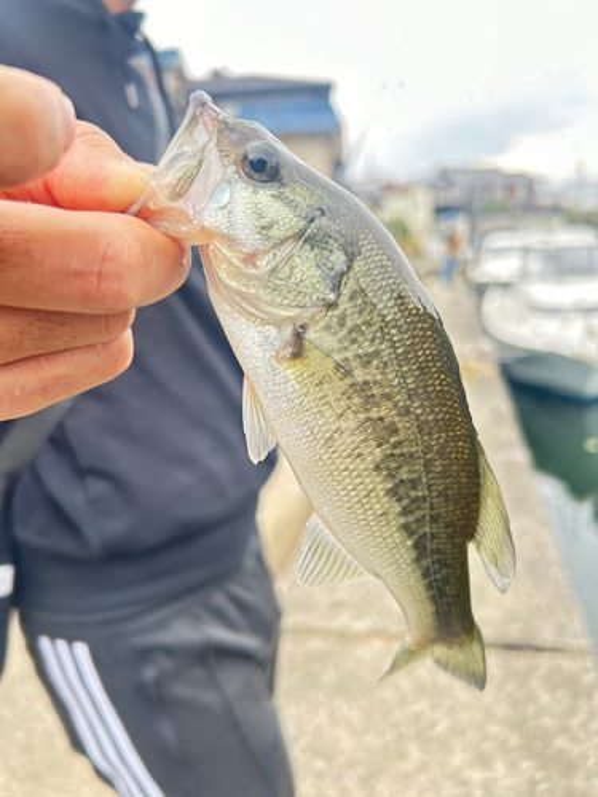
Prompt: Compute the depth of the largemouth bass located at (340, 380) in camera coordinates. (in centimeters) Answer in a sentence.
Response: Seen from the camera, the largemouth bass located at (340, 380) lies at a depth of 16.4 cm.

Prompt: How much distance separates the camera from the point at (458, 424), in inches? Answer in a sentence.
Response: Looking through the camera, the point at (458, 424) is about 6.5 in away.

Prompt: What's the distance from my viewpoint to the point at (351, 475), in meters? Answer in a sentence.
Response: The point at (351, 475) sits 0.169 m from the camera.

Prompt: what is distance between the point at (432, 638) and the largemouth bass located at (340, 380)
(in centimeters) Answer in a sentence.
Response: The distance from the point at (432, 638) to the largemouth bass located at (340, 380) is 7.3 cm.

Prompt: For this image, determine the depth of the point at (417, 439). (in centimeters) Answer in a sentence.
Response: The z-distance from the camera to the point at (417, 439) is 16.5 cm.

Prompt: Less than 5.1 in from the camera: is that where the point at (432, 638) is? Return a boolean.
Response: false

